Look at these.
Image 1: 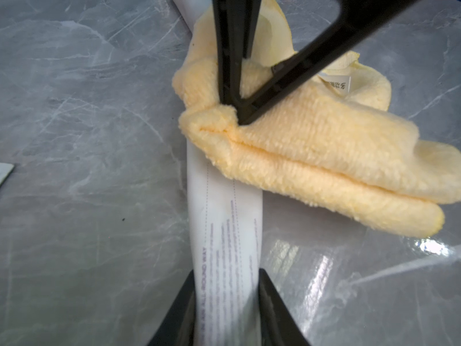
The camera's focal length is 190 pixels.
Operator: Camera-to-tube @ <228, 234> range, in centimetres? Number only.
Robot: 9.5
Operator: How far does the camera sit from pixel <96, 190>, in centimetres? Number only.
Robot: 11.3
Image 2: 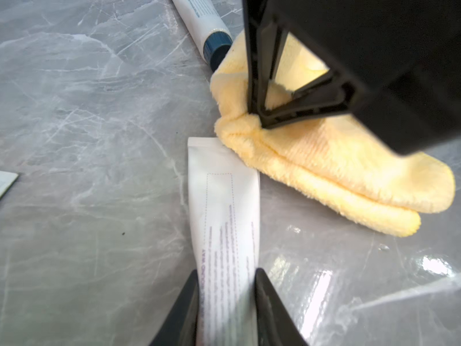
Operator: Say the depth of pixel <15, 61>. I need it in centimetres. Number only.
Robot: 15.6
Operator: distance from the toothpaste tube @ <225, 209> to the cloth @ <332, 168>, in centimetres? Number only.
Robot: 6.4
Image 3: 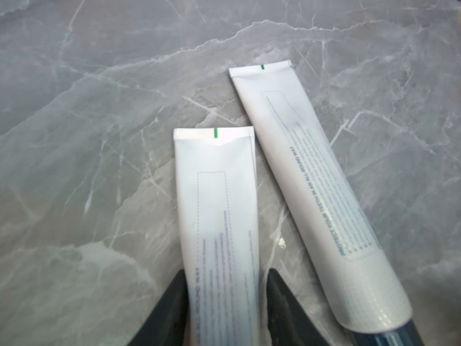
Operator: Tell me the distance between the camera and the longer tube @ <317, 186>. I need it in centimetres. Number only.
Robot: 10.7
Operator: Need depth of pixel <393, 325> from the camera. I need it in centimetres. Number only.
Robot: 8.4
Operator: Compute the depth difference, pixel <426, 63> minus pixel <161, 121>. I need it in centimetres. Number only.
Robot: 4.8
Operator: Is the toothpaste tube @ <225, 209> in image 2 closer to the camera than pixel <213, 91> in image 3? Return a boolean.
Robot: true
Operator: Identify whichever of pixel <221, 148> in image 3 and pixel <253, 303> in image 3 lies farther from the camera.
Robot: pixel <221, 148> in image 3
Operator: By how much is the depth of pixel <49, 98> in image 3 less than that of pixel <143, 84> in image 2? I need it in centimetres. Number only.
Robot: 4.3
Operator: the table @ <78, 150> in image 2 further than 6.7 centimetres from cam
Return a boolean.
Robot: true
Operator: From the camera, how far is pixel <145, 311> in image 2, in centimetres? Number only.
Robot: 9.5
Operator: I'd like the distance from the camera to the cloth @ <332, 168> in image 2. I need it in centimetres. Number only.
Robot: 10.8
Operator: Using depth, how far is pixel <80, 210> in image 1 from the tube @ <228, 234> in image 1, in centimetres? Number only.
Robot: 8.5
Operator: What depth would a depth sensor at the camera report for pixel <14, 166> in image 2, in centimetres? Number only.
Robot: 11.8
